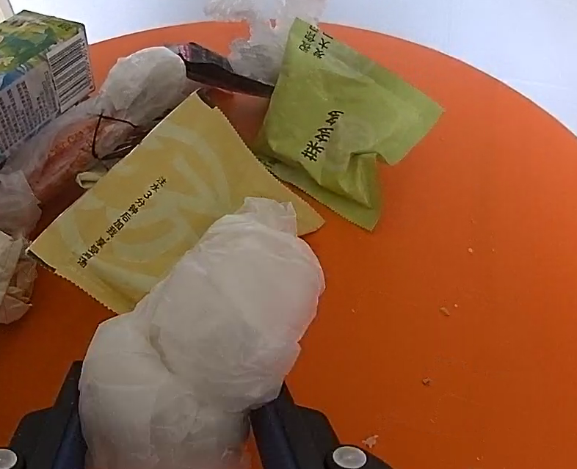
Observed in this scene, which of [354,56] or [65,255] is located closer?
[65,255]

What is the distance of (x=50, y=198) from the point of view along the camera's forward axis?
185mm

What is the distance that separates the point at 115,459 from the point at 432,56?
319 millimetres

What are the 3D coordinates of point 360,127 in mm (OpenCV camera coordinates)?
(34, -49, 203)

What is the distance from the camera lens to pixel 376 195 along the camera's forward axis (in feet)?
0.655

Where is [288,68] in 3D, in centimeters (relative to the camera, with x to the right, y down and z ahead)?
(0.3, -7.9, 20.8)

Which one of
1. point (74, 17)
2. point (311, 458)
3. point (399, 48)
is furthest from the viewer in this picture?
point (74, 17)

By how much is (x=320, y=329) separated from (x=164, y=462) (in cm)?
8.4

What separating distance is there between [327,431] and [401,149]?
14.3cm

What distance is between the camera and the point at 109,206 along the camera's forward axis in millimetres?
157

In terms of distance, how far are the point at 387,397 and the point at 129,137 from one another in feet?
0.497

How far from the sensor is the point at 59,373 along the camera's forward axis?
145 millimetres

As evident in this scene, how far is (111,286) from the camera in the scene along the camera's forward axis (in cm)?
14.9

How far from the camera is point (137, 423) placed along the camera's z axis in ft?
0.275

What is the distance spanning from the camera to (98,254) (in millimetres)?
150

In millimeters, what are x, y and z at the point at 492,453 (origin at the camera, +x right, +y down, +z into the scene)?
(72, 68, 125)

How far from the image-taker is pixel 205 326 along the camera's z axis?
90mm

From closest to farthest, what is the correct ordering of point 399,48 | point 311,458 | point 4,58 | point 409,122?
point 311,458 → point 4,58 → point 409,122 → point 399,48

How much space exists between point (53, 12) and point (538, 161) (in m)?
1.195

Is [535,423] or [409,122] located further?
[409,122]

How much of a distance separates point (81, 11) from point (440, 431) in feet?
3.994

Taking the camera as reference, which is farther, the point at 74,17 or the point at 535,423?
the point at 74,17

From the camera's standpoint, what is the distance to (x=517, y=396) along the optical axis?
138 millimetres
